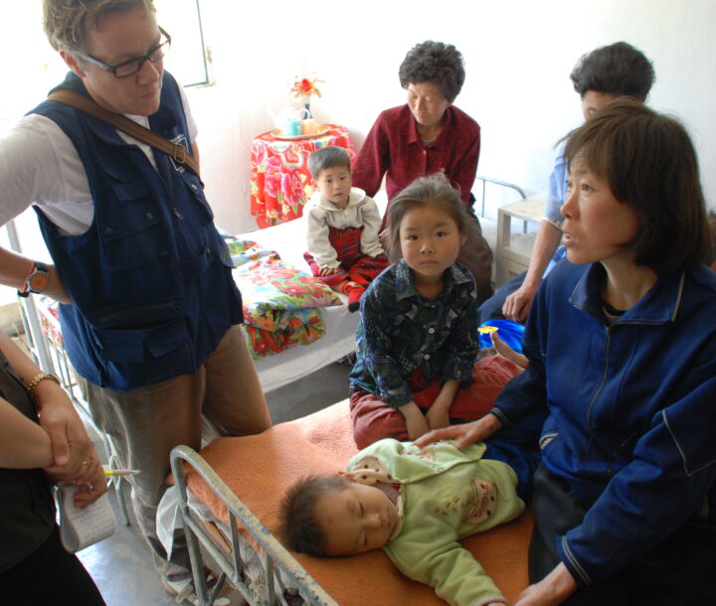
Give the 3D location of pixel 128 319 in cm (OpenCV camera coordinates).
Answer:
(-56, 4, 153)

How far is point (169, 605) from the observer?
2143mm

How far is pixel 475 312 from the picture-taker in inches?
73.4

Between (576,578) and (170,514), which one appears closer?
(576,578)

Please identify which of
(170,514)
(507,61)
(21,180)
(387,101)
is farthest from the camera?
(387,101)

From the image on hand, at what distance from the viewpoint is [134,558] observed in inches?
92.5

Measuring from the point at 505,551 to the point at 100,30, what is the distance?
1467mm

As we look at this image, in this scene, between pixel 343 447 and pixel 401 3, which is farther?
pixel 401 3

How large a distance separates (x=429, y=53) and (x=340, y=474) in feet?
6.61

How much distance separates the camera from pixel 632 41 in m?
3.03

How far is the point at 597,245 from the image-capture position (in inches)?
48.6

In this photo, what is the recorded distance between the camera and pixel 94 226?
144cm

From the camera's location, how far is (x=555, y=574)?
1.28 meters

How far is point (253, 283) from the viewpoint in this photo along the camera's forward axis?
2.86 m

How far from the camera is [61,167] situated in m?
1.39

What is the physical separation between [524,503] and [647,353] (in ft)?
1.79

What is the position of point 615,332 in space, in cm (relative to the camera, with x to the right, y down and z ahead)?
(52, 6, 128)

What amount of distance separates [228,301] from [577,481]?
1025 millimetres

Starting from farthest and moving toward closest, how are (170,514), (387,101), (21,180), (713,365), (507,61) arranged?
(387,101), (507,61), (170,514), (21,180), (713,365)

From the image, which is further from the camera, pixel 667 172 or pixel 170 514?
pixel 170 514

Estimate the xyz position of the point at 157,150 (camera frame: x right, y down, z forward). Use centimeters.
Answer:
(-49, -37, 155)

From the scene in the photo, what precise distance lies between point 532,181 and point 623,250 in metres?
2.60

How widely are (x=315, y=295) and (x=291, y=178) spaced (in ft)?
6.12
